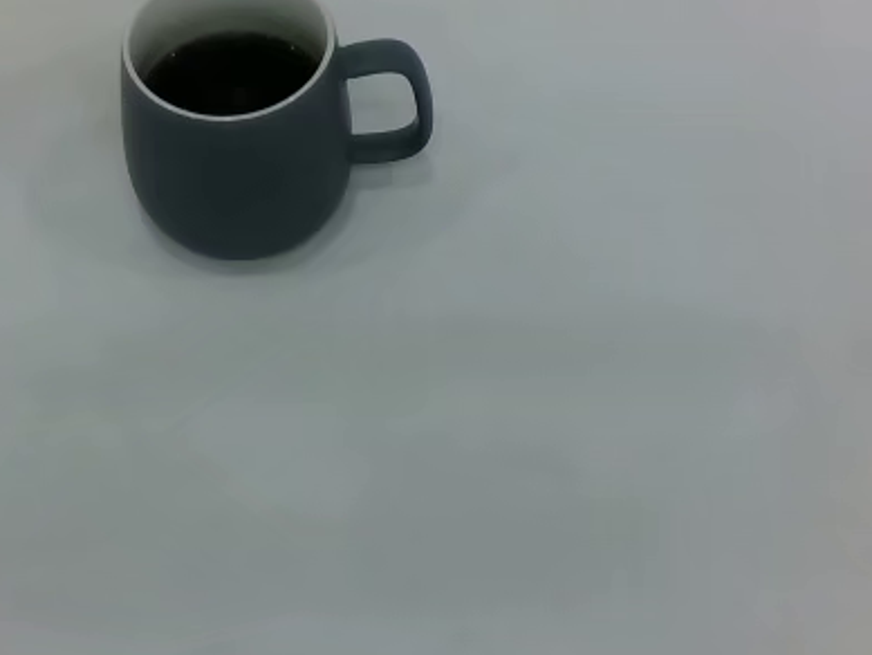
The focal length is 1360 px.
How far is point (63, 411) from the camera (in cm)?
54.2
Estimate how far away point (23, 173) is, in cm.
60.4
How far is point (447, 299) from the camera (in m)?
0.569
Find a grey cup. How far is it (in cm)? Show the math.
Location: (240, 187)
Opposite edges: (138, 190), (335, 35)
Apparent size = √((335 − 138)² + (190 − 35)²) = 251 px
True size ≈ 10.5 cm
Depth = focal length × true size ÷ apparent size = 1360 × 10.5 ÷ 251 = 56.9 cm
